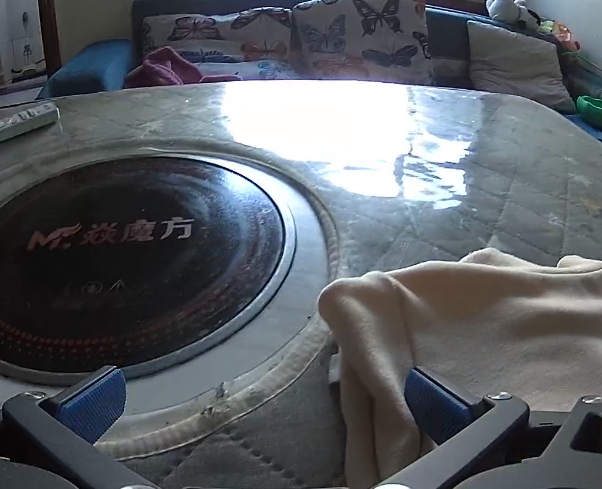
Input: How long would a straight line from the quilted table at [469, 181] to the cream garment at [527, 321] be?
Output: Roughly 197 mm in a straight line.
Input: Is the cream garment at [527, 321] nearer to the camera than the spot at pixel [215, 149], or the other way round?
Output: It's the cream garment at [527, 321].
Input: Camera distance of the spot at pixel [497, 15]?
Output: 1915 mm from the camera.
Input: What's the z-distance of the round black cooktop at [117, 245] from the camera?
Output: I'd estimate 248 mm.
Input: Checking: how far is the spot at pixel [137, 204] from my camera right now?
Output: Depth: 288 mm.
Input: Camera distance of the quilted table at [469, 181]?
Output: 350 mm or so.
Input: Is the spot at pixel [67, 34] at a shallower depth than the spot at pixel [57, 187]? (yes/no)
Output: No.
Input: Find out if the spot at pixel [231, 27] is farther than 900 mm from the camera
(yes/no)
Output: Yes.
